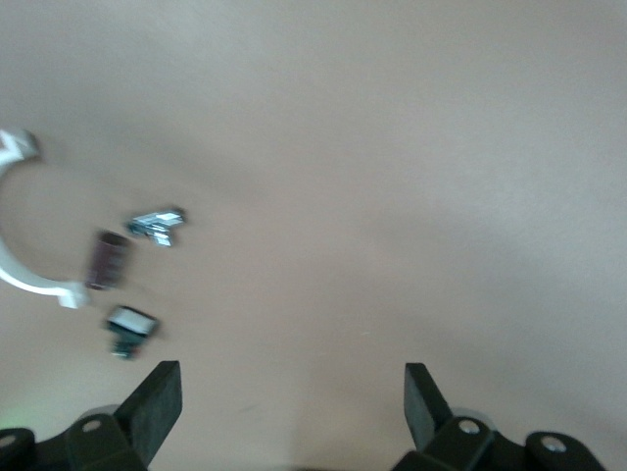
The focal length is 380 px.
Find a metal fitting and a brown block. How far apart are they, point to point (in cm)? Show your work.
Metal fitting: at (156, 225), depth ~ 40.6 cm
Brown block: at (107, 261), depth ~ 41.4 cm
Offset in the image plane ~ 7.0 cm
Depth offset = 41.4 - 40.6 = 0.8 cm
Total distance = sqrt(offset in the image plane**2 + depth offset**2) = sqrt(7.0**2 + 0.8**2) = 7.0 cm
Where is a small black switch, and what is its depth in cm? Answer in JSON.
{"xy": [130, 328], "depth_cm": 42.9}
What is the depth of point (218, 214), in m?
0.416
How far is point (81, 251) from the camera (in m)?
0.435
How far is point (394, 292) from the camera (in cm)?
43.4
